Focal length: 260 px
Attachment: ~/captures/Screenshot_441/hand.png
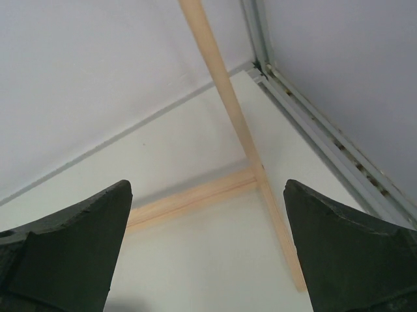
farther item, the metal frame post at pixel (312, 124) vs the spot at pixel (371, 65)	The metal frame post at pixel (312, 124)
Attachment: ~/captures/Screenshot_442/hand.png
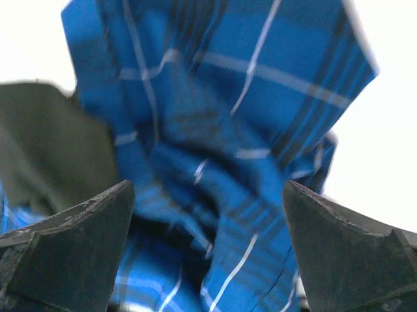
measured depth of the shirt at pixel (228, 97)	0.204 metres
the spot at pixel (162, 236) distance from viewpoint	0.238 metres
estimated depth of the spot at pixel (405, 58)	0.191 metres
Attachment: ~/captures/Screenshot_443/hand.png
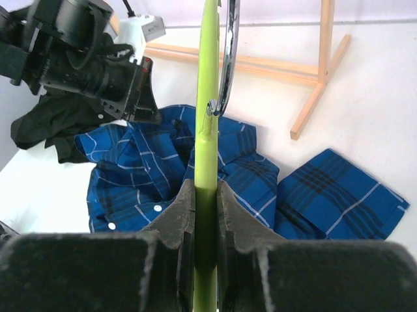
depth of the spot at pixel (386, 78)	0.469 metres
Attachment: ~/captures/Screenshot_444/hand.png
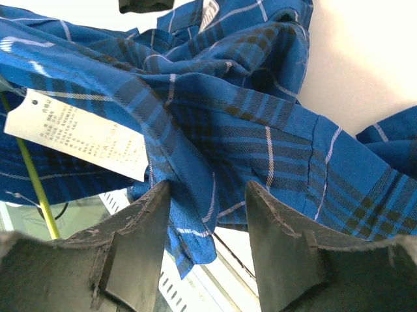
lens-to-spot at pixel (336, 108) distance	0.261 metres
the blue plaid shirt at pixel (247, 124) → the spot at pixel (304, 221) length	0.081 metres
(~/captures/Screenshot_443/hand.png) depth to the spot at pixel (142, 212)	0.379 metres
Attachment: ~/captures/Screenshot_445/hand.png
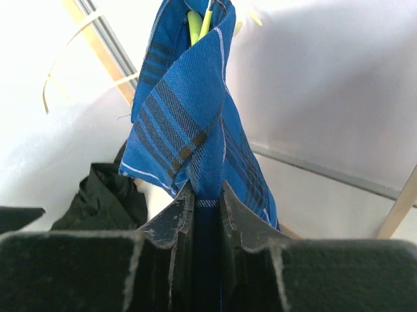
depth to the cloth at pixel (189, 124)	0.127 metres
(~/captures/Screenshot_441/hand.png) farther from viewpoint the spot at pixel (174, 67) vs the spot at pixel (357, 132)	The spot at pixel (174, 67)
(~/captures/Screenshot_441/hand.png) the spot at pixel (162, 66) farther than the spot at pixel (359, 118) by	0.147 metres
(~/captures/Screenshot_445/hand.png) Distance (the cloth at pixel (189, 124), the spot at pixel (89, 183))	0.670 metres
